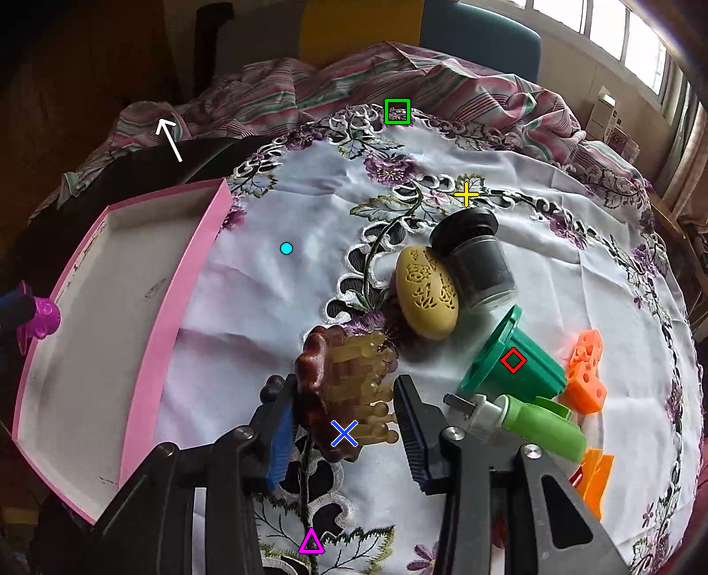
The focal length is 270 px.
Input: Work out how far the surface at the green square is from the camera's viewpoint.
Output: about 35.2 cm
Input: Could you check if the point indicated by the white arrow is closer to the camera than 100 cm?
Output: yes
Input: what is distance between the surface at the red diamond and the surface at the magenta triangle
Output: about 15.2 cm
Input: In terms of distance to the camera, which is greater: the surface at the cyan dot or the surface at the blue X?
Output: the surface at the cyan dot
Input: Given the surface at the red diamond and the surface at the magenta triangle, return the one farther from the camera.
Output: the surface at the red diamond
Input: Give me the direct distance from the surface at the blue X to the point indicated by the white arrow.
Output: about 77.4 cm
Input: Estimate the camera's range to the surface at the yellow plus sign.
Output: about 26.2 cm
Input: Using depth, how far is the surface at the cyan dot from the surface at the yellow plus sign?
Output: about 20.2 cm
